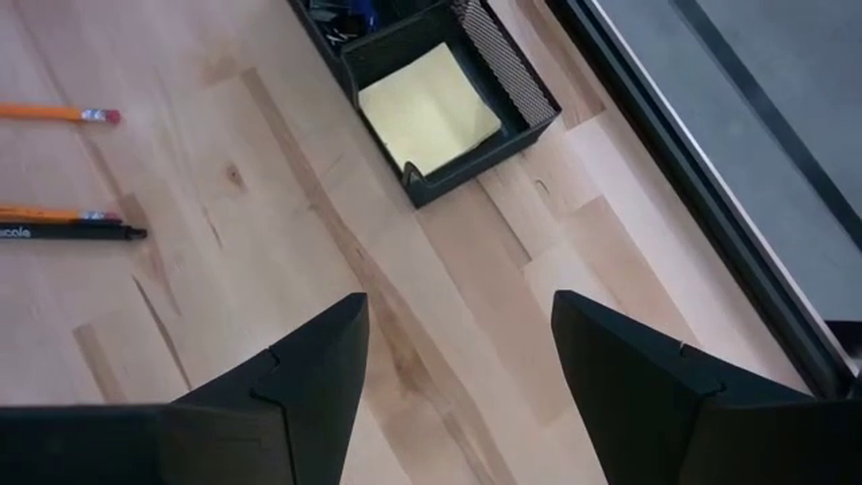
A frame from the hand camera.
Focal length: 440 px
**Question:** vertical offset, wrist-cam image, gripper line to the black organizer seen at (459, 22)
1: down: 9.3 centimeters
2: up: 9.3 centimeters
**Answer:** 2: up: 9.3 centimeters

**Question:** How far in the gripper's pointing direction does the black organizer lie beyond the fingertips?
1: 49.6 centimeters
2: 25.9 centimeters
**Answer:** 2: 25.9 centimeters

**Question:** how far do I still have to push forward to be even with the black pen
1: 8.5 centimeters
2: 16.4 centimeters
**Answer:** 2: 16.4 centimeters

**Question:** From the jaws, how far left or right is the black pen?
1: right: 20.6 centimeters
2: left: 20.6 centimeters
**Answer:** 2: left: 20.6 centimeters

